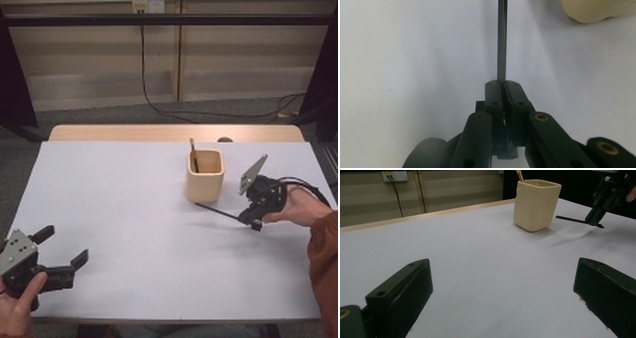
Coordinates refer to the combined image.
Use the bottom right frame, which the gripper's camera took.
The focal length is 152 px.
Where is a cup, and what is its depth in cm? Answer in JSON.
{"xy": [536, 204], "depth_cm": 34.0}
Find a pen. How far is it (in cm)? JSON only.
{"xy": [574, 220], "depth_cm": 40.8}
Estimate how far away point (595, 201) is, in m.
0.358
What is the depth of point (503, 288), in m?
0.231
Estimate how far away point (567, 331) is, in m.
0.180
